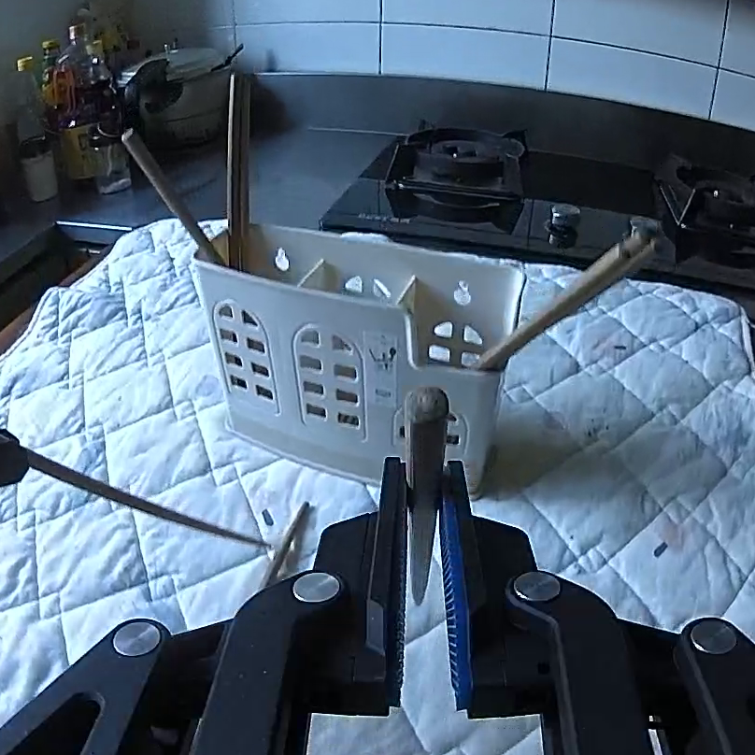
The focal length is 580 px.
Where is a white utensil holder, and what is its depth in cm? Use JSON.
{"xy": [331, 327], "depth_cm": 31.1}
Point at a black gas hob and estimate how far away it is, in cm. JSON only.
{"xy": [455, 188], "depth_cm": 82.1}
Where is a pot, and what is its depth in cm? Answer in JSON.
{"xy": [175, 92], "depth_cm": 92.3}
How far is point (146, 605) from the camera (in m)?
0.284
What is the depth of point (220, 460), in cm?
38.3
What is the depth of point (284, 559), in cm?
32.2
